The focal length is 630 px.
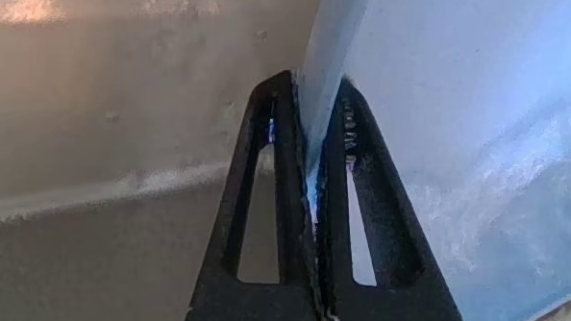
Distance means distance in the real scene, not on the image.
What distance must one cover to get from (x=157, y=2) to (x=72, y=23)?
0.182ft

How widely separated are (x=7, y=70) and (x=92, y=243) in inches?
4.63

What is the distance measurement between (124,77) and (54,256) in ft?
0.389

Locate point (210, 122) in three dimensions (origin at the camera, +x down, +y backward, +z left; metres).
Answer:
(-0.027, -0.435, 0.054)

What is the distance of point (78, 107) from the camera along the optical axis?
15.07 inches

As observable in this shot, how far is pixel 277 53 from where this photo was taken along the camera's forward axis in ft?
1.463

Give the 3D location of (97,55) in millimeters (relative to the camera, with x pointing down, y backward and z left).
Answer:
(-65, -377, 117)

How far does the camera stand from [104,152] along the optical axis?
40.4 centimetres

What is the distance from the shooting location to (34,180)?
0.384 metres

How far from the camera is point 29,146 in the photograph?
37.4 cm

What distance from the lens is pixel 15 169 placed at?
0.375 metres

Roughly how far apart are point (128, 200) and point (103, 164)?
31 mm

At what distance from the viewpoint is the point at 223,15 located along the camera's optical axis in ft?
1.363

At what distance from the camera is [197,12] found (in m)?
0.404

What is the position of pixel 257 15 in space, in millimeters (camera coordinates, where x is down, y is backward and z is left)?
(-101, -430, 20)

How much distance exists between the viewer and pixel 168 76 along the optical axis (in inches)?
16.10
